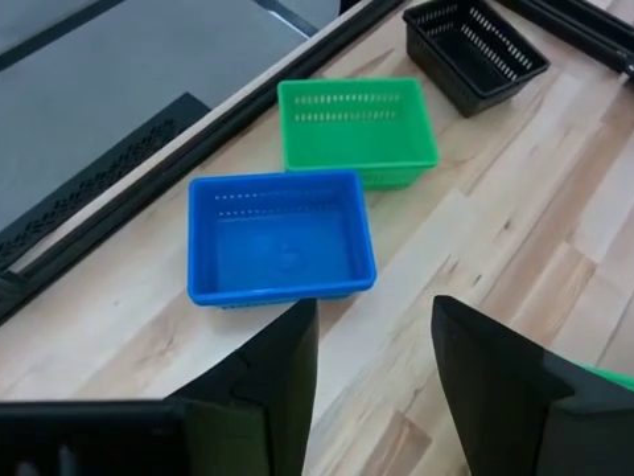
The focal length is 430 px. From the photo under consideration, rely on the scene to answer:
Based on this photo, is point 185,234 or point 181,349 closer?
point 181,349

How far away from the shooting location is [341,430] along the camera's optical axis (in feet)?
1.22

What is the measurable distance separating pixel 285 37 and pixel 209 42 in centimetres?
32.2

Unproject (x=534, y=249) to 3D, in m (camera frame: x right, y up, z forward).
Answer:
(0.241, -0.012, 0.461)

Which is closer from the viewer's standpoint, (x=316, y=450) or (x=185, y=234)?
(x=316, y=450)

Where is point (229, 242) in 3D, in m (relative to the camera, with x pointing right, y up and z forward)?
(-0.086, -0.005, 0.428)

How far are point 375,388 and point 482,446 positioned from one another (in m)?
0.33

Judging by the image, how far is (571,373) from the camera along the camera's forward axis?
6.3 centimetres

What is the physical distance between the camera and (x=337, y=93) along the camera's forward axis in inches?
18.52

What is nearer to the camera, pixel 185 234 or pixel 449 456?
pixel 449 456

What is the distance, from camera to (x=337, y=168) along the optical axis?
403 millimetres

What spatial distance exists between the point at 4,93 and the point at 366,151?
173.5 centimetres

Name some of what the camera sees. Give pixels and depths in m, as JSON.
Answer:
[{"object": "blue basket", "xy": [281, 238], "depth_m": 0.435}]

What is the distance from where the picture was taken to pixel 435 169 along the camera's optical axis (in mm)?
501

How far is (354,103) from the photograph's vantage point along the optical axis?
0.48 meters

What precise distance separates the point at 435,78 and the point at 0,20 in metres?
2.04

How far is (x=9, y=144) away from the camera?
60.76 inches

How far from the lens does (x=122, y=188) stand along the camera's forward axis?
0.46m
